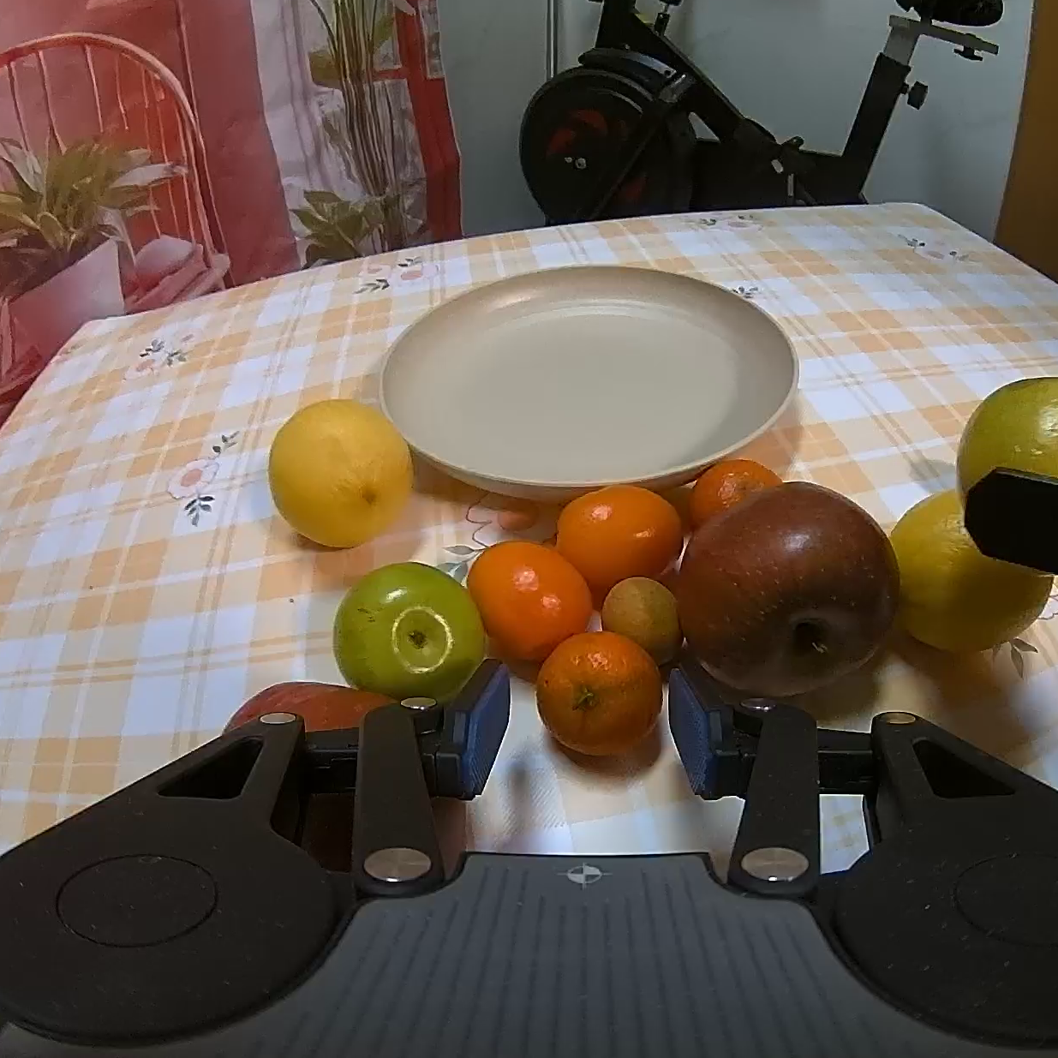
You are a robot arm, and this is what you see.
- Jaw opening for the small orange @ (x=600, y=692)?
- 3.5 centimetres
- Can you tell how far the dark red apple @ (x=788, y=588) is from the camera?
- 16.1 centimetres
- Is the small orange @ (x=600, y=692) or the checked cloth @ (x=942, y=305) the nearer one?
- the small orange
- How far does the green apple @ (x=407, y=630) lie from the point of view of this shot?
- 16.9 centimetres
- Is the small brownish fruit @ (x=642, y=618) farther from the camera than the exercise bike @ (x=685, y=134), or is it the other way around?
- the exercise bike
